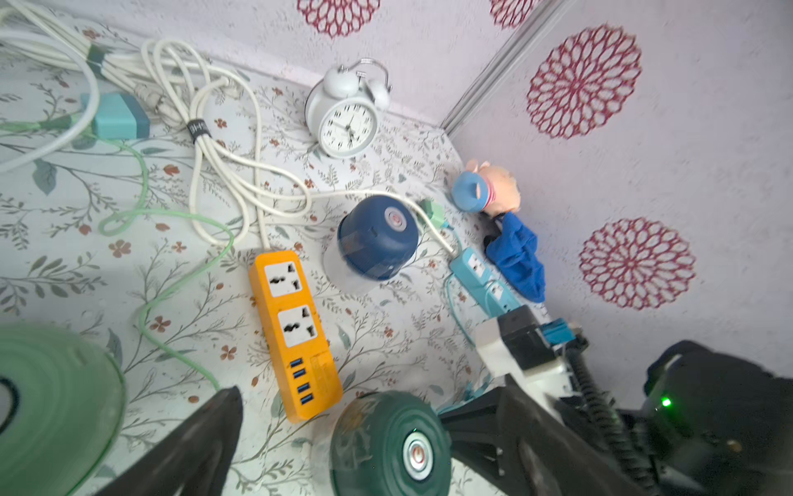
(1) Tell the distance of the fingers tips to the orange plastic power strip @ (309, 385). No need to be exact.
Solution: 18 centimetres
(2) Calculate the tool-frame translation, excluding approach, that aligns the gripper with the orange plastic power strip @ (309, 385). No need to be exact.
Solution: left by 6 centimetres, then down by 13 centimetres
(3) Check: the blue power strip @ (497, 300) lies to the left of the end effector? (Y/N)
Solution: N
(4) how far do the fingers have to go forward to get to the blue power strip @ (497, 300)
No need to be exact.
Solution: 32 centimetres
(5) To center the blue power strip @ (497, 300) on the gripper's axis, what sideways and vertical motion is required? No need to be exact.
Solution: right by 20 centimetres, then down by 20 centimetres
